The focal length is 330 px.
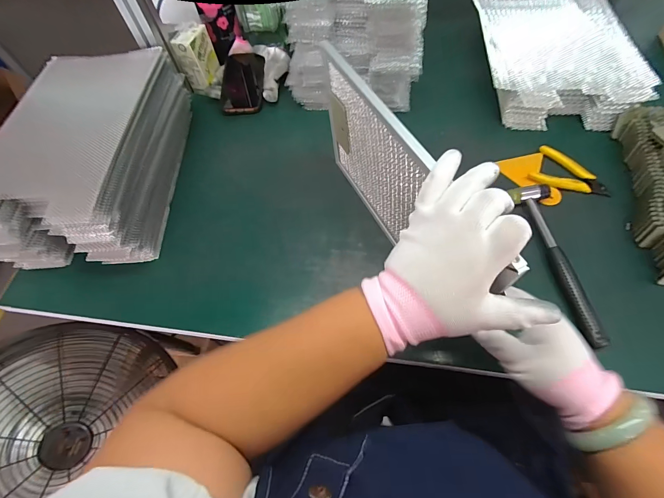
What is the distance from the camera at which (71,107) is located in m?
0.629

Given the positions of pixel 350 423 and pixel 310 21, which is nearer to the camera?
pixel 350 423

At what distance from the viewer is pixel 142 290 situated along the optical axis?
0.491m

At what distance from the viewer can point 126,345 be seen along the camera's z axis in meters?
0.784

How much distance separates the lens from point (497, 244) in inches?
9.11

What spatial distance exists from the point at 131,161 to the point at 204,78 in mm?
285

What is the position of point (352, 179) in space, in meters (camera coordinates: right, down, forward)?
(0.033, -0.113, 0.525)

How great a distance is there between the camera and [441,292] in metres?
0.244

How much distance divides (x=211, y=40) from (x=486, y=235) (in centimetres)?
70.6

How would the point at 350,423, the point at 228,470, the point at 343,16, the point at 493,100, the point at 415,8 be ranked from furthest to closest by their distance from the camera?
the point at 493,100 → the point at 343,16 → the point at 415,8 → the point at 350,423 → the point at 228,470

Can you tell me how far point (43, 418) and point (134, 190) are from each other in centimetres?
53.0

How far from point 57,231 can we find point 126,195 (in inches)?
3.84

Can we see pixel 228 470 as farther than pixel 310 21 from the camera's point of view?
No

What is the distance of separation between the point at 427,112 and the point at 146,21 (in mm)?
519

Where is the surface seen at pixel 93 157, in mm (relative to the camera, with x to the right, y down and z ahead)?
(-477, -184, 654)

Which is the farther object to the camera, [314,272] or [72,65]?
[72,65]

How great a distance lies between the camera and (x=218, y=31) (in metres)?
0.670

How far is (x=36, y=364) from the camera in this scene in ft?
2.184

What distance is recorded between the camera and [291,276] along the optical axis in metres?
0.474

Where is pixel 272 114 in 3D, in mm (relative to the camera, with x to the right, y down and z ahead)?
(-120, -271, 658)

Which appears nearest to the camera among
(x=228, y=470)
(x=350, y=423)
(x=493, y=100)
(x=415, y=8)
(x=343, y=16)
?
(x=228, y=470)

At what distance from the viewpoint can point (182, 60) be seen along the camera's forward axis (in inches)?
24.77

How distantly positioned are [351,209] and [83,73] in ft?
1.959
